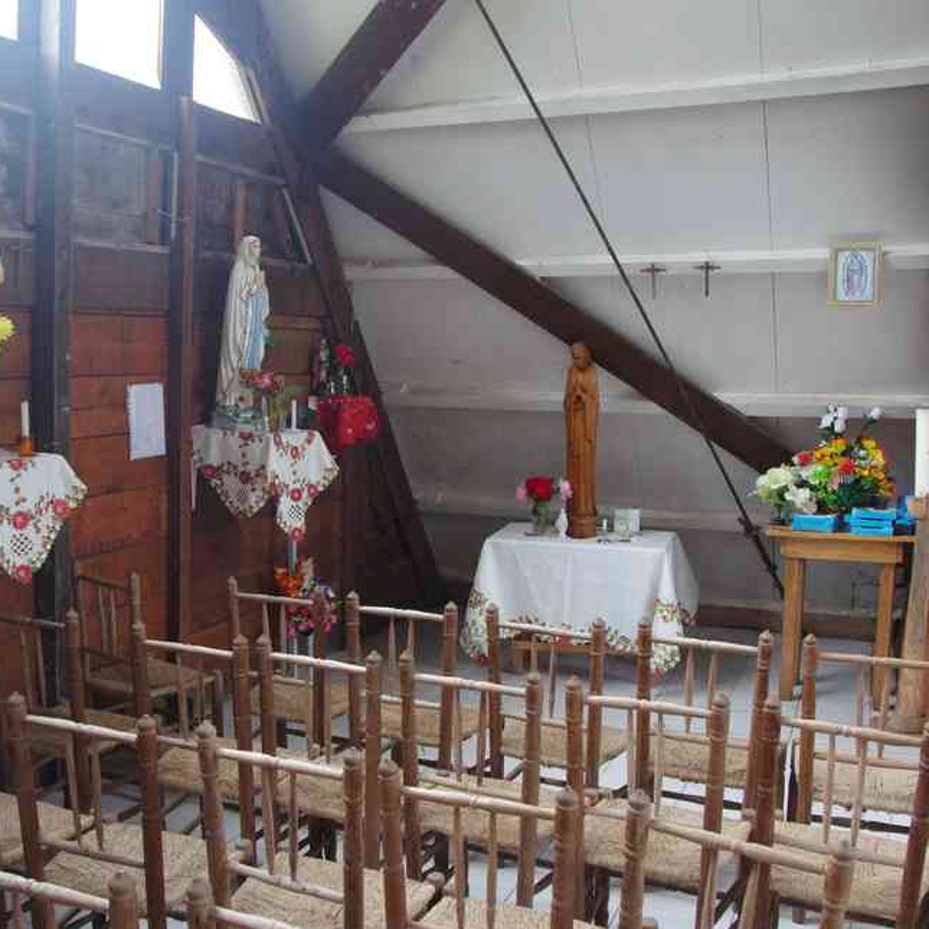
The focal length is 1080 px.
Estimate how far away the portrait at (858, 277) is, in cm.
486.8
